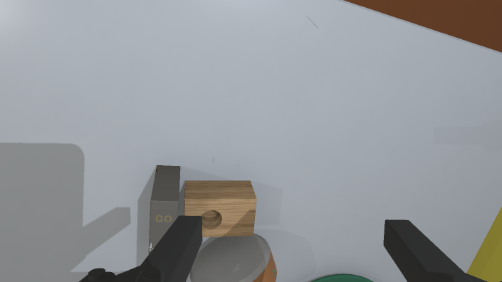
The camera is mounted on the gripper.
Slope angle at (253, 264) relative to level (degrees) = 90
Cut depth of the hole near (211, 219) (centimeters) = 2.0
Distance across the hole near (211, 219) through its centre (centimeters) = 2.1
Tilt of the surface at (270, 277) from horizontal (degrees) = 55
